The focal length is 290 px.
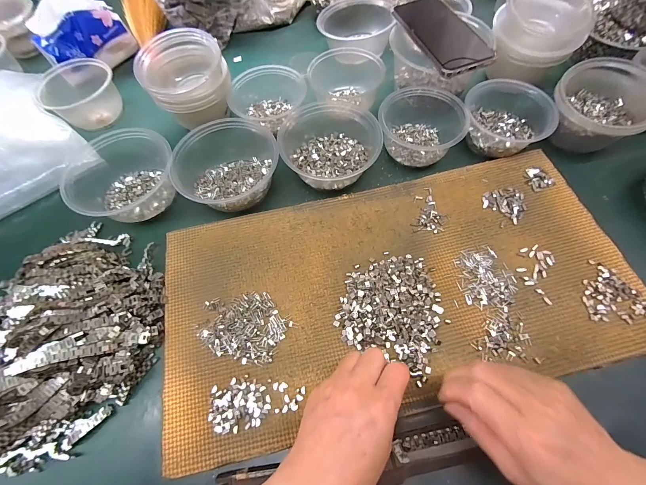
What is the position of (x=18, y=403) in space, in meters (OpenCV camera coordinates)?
(-0.292, 0.155, 0.279)

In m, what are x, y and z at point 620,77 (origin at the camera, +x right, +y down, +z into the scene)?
(0.404, -0.223, 0.394)

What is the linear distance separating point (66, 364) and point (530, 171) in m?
0.576

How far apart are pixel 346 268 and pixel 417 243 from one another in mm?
95

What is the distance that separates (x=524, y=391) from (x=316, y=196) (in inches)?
12.06

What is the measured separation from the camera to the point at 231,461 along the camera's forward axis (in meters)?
0.268

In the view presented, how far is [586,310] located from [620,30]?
415 mm

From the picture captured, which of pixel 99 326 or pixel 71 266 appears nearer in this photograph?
pixel 99 326

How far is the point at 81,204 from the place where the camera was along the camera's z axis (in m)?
0.354

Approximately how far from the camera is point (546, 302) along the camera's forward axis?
319 millimetres

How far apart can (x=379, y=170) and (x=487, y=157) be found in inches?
6.07

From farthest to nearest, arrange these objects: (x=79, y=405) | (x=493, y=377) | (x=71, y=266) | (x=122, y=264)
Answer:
(x=122, y=264) → (x=71, y=266) → (x=79, y=405) → (x=493, y=377)

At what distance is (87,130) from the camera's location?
478 mm

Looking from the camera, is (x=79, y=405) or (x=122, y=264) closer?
(x=79, y=405)

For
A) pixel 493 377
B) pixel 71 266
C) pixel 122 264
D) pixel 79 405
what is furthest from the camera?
pixel 122 264

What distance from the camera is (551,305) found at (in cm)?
31.7

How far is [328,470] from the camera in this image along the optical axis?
0.204m

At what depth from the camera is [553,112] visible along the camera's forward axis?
382 mm

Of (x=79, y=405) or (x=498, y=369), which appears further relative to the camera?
(x=79, y=405)

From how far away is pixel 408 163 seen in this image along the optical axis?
41.0 centimetres

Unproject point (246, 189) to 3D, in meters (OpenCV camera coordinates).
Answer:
(-0.098, -0.068, 0.373)

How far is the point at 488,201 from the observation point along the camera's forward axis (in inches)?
14.75

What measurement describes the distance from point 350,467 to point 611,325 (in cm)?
30.6
